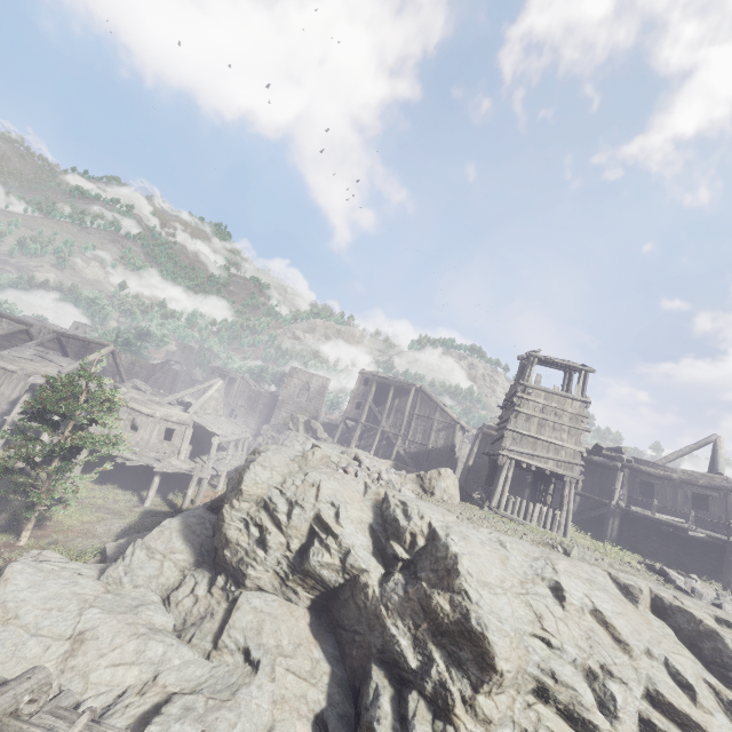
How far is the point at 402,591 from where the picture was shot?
9.77 metres

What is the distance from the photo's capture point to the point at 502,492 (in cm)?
1755

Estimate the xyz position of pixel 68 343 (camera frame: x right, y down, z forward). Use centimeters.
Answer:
(-3287, -246, 4038)

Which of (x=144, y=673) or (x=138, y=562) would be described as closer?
(x=144, y=673)

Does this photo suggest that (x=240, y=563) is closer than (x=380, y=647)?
No

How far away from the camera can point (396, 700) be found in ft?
27.7

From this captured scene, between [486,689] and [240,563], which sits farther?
[240,563]

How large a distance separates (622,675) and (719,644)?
4.20 meters

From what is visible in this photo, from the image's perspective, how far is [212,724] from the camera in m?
7.62

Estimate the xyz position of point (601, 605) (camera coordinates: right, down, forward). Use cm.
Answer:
(646, 659, 1006)

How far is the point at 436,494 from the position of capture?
1659 cm

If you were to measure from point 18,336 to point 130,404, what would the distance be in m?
13.7

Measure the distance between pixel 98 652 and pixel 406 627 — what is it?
757 cm

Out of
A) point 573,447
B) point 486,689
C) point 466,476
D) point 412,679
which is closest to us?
point 486,689

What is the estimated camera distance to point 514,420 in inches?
726

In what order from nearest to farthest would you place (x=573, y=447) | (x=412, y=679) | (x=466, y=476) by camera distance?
(x=412, y=679) → (x=573, y=447) → (x=466, y=476)

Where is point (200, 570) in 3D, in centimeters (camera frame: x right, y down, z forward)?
(-552, 682, 1223)

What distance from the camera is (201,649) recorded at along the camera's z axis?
986 cm

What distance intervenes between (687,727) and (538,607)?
379cm

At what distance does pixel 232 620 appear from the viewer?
1038 cm

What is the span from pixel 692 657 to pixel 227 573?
13830 mm

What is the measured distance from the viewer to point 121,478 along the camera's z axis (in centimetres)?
2445

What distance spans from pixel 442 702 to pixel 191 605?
25.1 feet
